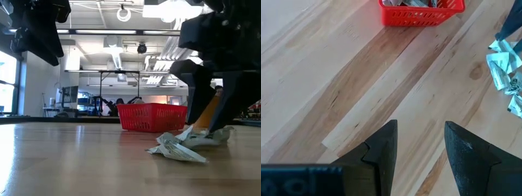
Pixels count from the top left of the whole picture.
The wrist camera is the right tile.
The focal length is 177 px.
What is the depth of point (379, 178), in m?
0.071
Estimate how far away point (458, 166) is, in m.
0.090
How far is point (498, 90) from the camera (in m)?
0.289
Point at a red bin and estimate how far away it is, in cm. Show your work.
Location: (419, 13)
Edge pixels: (381, 13), (456, 13)
Apparent size = 456 − 381 = 75 px
Physical size ≈ 9.8 cm
Distance = focal length × physical size ÷ apparent size = 177 × 9.8 ÷ 75 = 23.1 cm
